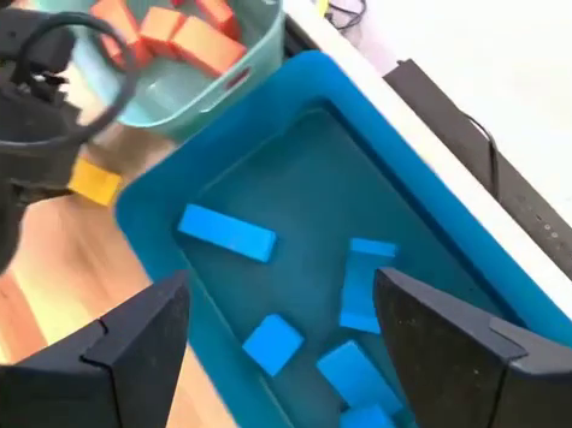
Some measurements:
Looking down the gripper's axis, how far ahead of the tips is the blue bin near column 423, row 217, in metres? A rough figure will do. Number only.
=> 0.17
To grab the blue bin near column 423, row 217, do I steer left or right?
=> right
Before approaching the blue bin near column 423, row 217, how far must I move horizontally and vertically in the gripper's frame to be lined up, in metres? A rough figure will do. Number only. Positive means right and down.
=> 0.12, 0.04
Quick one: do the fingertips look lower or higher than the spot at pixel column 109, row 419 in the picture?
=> higher
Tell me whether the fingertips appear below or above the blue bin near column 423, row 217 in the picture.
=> below
